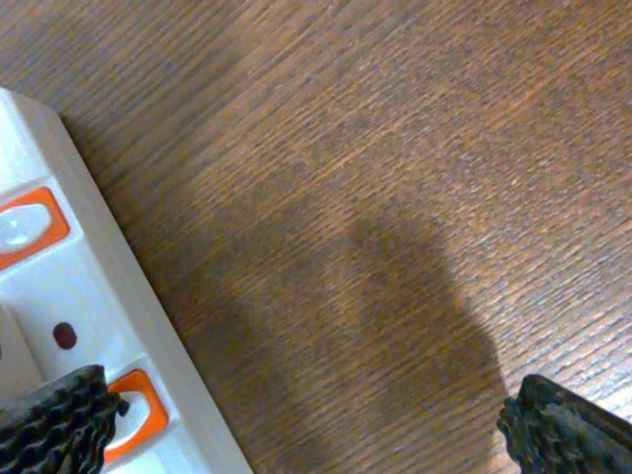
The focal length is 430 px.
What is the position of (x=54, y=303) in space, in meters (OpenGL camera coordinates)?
(-0.064, -0.016, -0.103)

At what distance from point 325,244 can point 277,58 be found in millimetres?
56

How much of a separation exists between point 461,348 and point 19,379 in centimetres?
10.0

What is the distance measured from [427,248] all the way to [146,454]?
0.084 m

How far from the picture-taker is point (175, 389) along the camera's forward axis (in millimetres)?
104

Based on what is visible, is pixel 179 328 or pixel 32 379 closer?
pixel 32 379

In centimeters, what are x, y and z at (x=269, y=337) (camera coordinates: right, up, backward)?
(-1.3, -2.8, -11.9)

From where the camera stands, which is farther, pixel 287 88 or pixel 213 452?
pixel 287 88

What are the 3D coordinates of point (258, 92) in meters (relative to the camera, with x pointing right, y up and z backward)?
(-0.017, 0.042, -0.125)

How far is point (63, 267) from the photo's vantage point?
105mm

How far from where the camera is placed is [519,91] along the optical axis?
11.0 centimetres

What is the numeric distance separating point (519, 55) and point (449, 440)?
3.97 inches

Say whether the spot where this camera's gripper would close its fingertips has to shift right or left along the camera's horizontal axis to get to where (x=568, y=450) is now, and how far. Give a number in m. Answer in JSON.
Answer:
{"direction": "right", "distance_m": 0.046}

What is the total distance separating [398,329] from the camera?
0.112 metres

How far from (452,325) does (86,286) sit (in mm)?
92

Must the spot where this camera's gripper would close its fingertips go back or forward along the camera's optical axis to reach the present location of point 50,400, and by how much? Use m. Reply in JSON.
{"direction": "back", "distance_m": 0.019}

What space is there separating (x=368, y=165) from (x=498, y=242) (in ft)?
0.129

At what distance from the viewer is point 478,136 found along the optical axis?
4.39 inches

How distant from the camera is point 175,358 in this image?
11.0 cm

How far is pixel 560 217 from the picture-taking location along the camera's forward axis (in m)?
0.106

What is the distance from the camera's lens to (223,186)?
125 millimetres

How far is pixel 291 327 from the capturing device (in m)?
0.118

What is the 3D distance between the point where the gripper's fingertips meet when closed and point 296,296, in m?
0.030

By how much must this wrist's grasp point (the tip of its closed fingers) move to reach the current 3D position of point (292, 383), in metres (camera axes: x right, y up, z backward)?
(-0.006, -0.006, -0.022)
